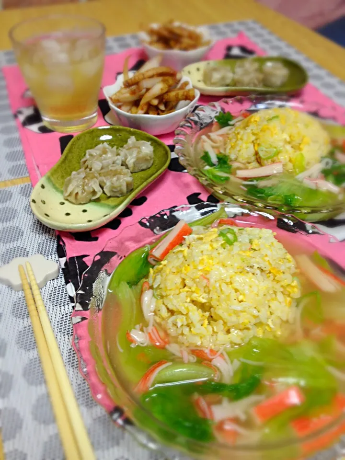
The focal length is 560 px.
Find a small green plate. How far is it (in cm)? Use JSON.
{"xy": [104, 204], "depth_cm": 48.8}
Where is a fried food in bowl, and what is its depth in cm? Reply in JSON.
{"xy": [152, 97], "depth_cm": 55.3}
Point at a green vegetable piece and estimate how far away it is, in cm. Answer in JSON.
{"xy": [292, 193], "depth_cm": 49.4}
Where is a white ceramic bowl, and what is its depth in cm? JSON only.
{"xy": [151, 120], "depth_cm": 55.2}
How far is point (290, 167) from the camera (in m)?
0.526
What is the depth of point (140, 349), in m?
0.394
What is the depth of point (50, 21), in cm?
63.0
